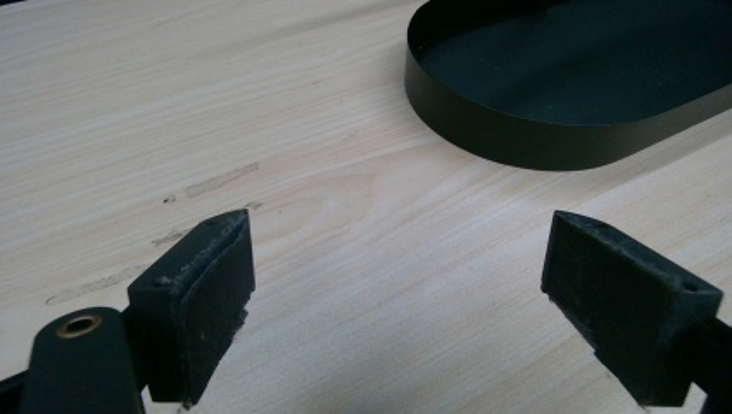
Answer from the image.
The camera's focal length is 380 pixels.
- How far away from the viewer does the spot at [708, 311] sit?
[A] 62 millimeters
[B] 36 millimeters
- A
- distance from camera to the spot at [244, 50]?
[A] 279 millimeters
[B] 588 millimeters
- A
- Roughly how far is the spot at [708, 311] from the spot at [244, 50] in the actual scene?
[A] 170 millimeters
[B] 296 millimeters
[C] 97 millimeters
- B
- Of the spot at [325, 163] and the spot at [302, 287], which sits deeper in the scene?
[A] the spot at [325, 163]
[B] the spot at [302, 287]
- A
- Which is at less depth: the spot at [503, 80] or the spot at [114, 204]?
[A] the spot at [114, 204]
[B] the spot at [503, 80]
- A
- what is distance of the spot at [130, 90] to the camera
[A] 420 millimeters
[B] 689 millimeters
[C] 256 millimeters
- C
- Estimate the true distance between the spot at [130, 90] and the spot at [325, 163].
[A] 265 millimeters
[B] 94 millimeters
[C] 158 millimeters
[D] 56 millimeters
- C
